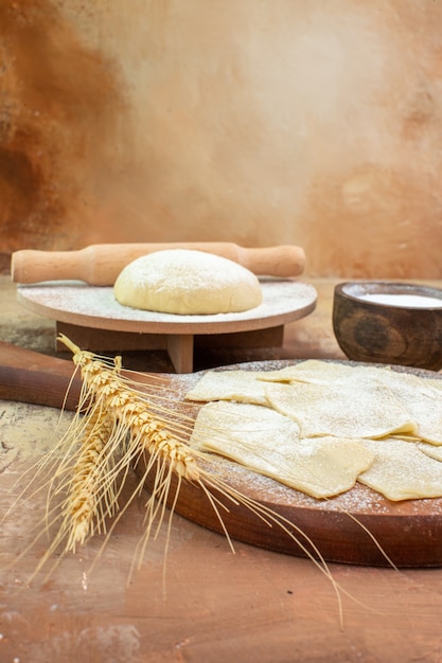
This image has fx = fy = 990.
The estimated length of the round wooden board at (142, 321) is 26.9 cm.
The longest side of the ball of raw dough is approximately 13.3 cm.
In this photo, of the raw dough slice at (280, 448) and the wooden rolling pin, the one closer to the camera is the raw dough slice.
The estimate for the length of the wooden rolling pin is 29.8 cm.
